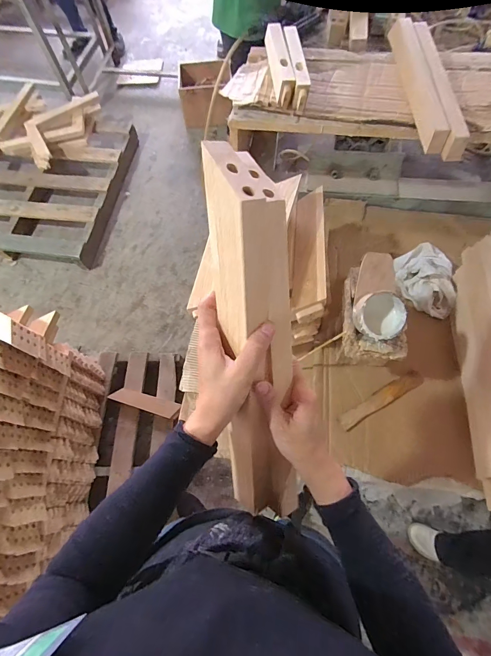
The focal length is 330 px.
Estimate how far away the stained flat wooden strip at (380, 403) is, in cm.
72.7
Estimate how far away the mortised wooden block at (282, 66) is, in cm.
76.6
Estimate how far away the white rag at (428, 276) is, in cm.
81.1
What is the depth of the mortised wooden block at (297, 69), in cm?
74.8
